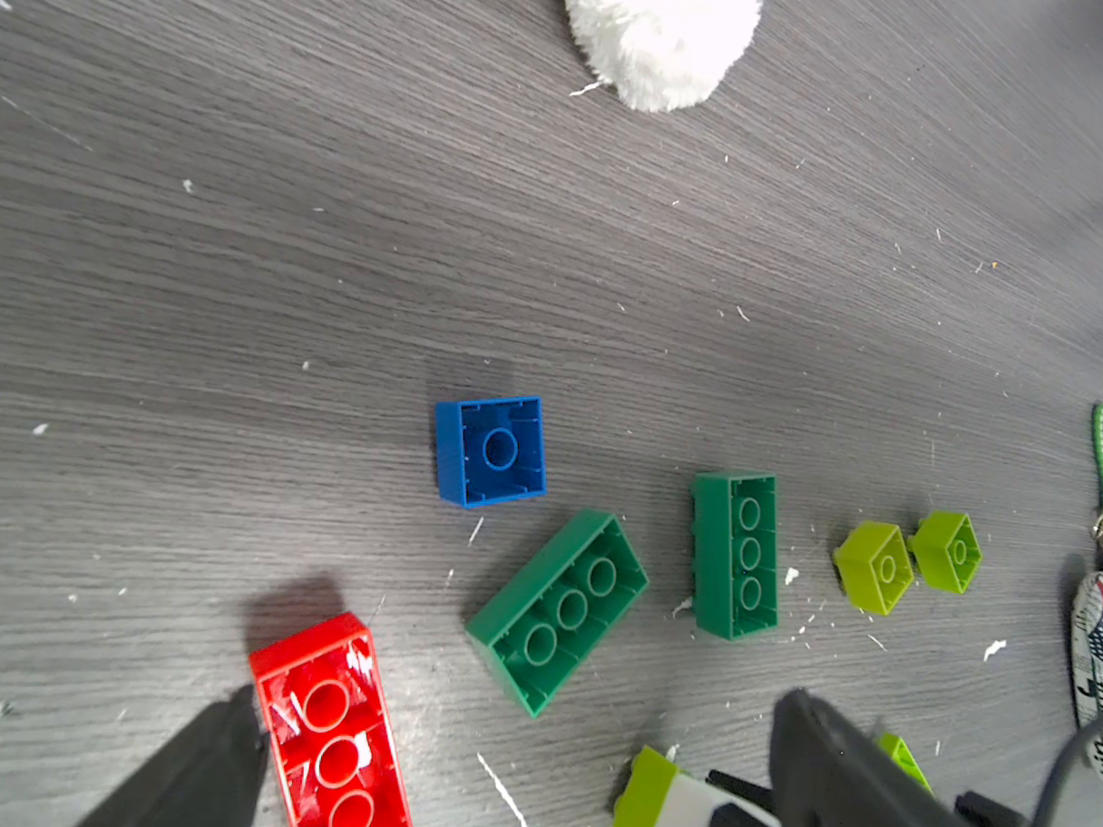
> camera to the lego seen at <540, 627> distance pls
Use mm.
211
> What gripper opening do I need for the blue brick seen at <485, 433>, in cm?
3.7
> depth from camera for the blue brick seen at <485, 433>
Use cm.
19.7
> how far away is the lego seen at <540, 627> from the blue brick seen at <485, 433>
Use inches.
2.7
